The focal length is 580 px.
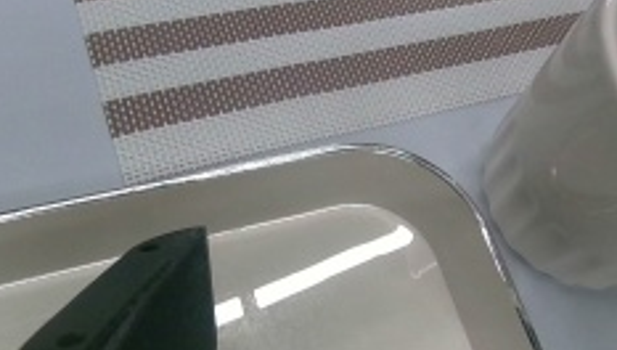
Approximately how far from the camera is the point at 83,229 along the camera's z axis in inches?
5.11

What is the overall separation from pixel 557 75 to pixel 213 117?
0.302 ft

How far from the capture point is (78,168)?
0.510 feet

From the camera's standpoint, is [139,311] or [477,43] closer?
[139,311]

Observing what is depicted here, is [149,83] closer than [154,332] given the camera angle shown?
No

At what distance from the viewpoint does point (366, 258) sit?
150mm

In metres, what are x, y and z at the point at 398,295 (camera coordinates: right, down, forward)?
(0.024, 0.031, 0.147)

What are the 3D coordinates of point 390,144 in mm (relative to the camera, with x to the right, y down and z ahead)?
(25, -9, 170)

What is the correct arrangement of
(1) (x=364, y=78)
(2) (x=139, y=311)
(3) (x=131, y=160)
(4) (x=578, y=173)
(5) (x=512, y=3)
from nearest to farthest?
(2) (x=139, y=311) → (4) (x=578, y=173) → (3) (x=131, y=160) → (1) (x=364, y=78) → (5) (x=512, y=3)

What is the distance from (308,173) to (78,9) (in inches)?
3.43

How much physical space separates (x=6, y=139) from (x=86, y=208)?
0.151 ft

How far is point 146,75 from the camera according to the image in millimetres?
170

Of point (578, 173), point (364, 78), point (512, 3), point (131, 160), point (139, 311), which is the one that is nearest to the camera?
point (139, 311)

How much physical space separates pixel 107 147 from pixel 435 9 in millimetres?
113

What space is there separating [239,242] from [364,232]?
1.28 inches

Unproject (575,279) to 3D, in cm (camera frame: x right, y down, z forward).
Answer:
(7.3, 2.8, 14.8)

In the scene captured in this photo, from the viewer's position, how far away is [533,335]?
0.13 metres

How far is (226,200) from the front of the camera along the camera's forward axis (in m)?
0.14

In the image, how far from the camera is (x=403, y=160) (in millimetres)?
142

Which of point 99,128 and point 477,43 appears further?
point 477,43

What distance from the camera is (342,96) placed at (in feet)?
0.57

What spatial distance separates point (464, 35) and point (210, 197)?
0.350ft

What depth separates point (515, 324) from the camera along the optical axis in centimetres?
12.8
